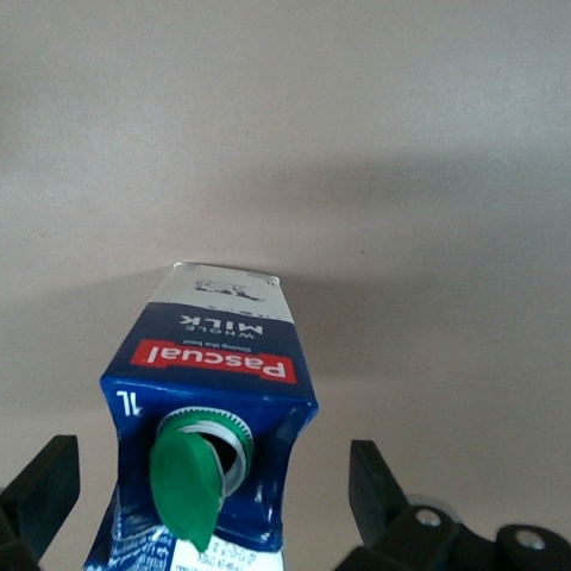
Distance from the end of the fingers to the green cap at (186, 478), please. I'd put it at 3 centimetres.
